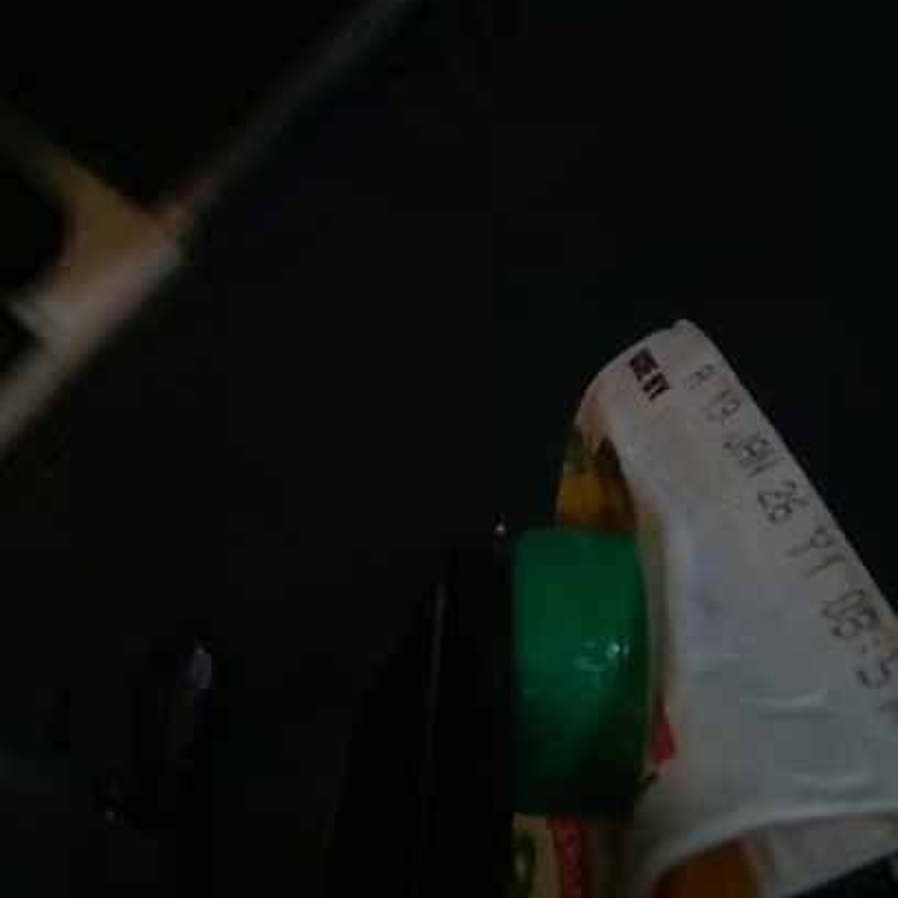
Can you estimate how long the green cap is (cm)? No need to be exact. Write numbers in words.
three centimetres

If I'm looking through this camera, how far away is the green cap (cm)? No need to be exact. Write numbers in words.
nine centimetres

